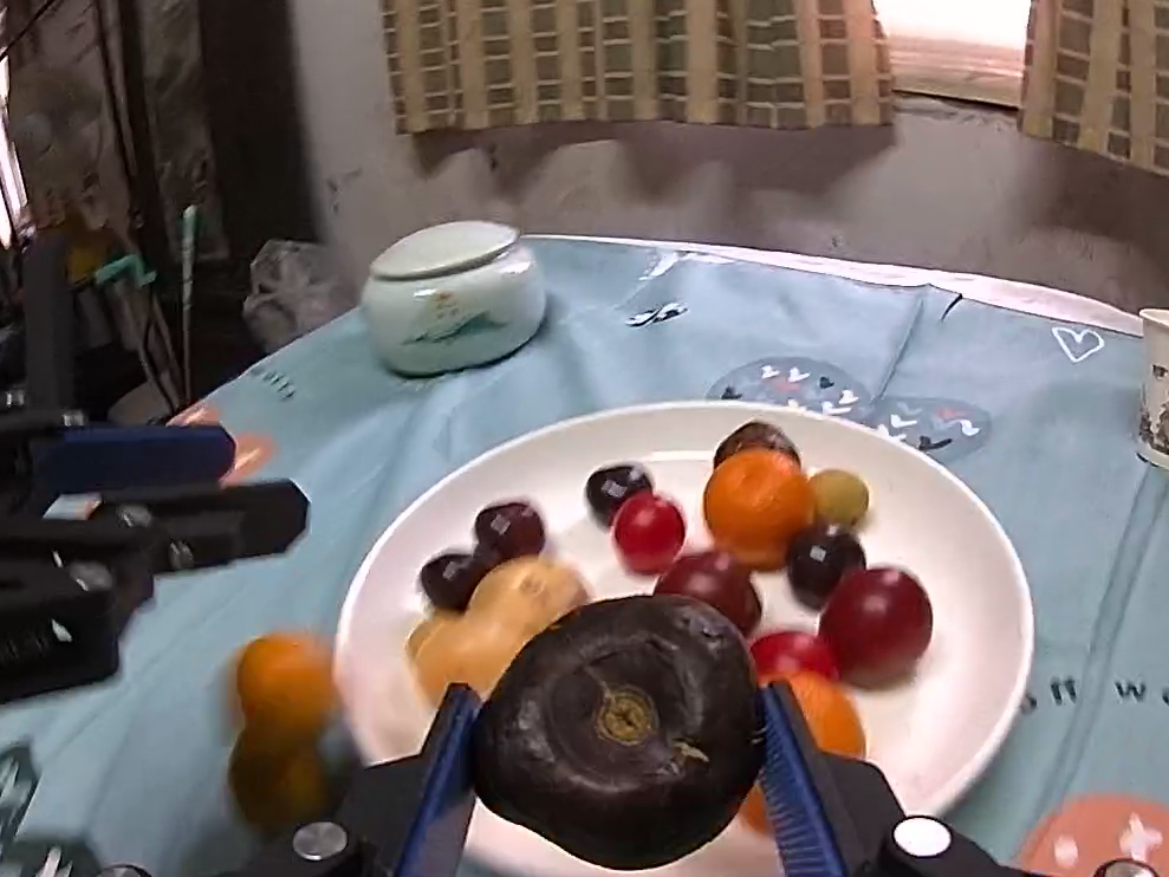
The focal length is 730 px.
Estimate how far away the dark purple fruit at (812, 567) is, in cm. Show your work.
Real span ≈ 3.1 cm
Opposite edges: (792, 588), (849, 532)
Span in the image = √((849 − 792)² + (588 − 532)²) = 80 px
Depth = focal length × real span / span in the image = 730 × 3.1 / 80 = 28.3 cm
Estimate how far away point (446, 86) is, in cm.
110.8
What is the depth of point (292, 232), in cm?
147.5
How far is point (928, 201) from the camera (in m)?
0.921
